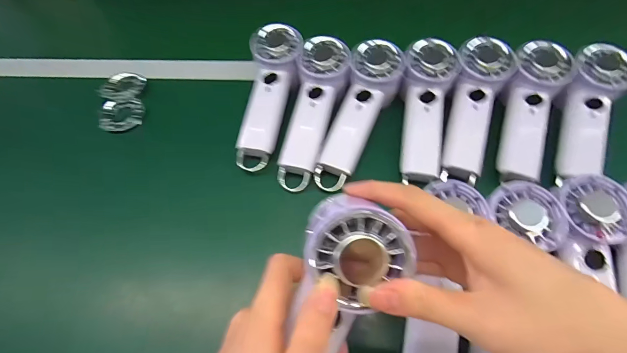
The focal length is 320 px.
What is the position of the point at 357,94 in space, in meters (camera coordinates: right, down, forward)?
(0.053, -0.098, 0.388)

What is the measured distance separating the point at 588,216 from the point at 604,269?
4.7 centimetres

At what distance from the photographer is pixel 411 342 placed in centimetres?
26.8

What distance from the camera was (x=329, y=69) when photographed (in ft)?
1.274

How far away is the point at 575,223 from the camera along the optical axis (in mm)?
283

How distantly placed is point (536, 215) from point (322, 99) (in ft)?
0.822

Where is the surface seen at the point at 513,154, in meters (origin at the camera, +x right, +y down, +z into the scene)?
(0.226, -0.025, 0.363)

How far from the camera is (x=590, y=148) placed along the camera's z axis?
363mm

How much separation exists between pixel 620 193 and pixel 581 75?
15.7 centimetres

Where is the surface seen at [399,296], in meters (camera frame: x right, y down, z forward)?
(0.047, 0.066, 0.176)

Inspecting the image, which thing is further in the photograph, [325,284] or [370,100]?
[370,100]

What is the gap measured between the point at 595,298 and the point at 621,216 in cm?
18.8

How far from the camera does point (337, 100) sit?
40.8cm

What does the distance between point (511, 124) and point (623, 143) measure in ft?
1.512

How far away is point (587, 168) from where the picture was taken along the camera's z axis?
0.356 metres

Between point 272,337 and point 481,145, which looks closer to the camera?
point 272,337

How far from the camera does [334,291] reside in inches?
7.13

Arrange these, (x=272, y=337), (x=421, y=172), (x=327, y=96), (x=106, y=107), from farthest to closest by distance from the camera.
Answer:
(x=106, y=107), (x=327, y=96), (x=421, y=172), (x=272, y=337)

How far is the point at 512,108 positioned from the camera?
0.381 metres

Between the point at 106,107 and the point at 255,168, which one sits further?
the point at 106,107

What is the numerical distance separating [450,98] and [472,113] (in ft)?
0.103

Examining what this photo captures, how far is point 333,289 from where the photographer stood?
0.594 ft

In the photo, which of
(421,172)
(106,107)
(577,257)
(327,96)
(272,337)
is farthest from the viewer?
(106,107)
